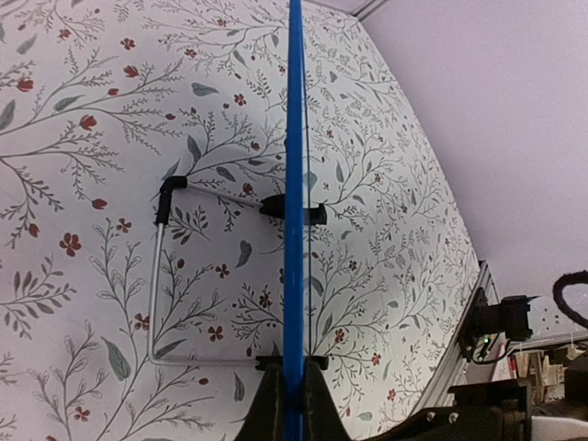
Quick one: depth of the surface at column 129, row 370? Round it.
19 cm

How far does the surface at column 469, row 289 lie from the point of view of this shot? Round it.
59 cm

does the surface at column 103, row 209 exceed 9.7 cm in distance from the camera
yes

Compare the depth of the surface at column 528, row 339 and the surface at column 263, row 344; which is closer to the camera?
the surface at column 263, row 344

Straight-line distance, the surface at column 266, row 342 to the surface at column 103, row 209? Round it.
18 cm

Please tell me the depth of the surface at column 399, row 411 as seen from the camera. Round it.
35 cm

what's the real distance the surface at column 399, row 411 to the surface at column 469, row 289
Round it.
36 cm

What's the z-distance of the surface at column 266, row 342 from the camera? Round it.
27 cm

